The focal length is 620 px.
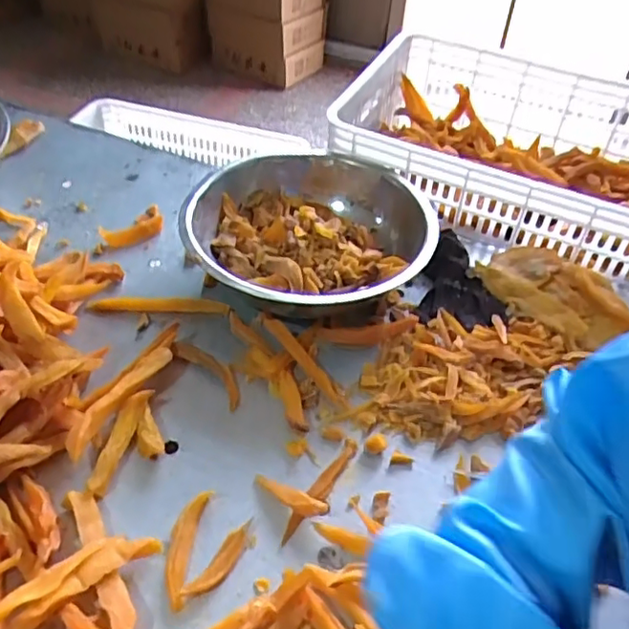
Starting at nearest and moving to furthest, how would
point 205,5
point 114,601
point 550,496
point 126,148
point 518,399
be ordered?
point 550,496, point 114,601, point 518,399, point 126,148, point 205,5

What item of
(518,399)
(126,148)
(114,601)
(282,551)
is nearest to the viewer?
(114,601)

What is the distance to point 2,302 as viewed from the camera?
57.3 centimetres

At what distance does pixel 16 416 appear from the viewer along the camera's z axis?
0.568 metres

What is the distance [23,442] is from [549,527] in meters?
0.449

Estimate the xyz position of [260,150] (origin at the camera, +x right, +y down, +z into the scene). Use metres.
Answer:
(-0.120, -0.365, 1.378)

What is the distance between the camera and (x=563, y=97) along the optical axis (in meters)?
1.005

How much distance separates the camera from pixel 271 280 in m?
0.726

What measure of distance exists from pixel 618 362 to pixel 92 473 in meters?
0.450

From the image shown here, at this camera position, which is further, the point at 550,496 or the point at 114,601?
the point at 114,601

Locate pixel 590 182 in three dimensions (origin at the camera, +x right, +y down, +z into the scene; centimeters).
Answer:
(40.6, -19.5, 91.1)

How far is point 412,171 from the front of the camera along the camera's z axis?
2.722 feet

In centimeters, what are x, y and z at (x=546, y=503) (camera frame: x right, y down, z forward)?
(12.8, 10.4, 34.1)

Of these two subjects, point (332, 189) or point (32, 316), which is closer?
point (32, 316)

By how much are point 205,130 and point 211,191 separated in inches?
25.74

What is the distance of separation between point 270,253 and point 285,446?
24.4cm

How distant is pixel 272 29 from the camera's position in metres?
2.715

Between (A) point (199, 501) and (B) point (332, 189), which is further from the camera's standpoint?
(B) point (332, 189)

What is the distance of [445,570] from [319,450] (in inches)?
11.25

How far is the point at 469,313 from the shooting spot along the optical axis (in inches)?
29.17

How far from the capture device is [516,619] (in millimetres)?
300

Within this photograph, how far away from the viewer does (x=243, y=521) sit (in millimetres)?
547

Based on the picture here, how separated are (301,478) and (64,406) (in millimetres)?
238
